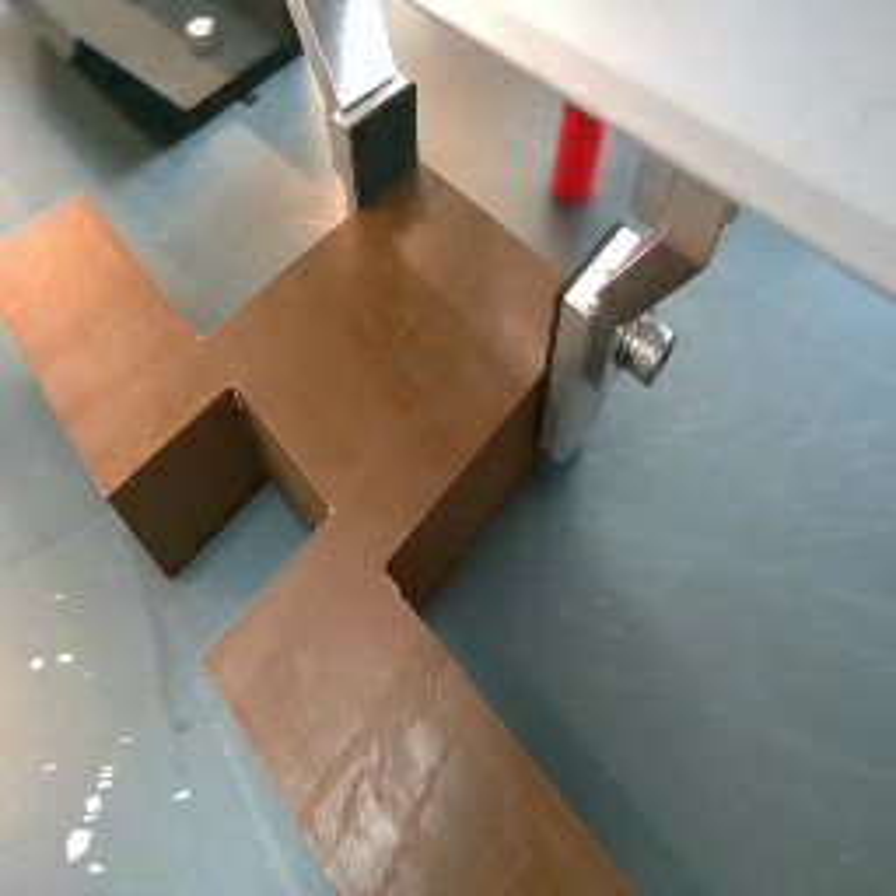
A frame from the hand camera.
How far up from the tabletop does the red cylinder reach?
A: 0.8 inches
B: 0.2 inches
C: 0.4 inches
A: 0.8 inches
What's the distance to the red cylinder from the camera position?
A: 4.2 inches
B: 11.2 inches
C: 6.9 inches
C: 6.9 inches
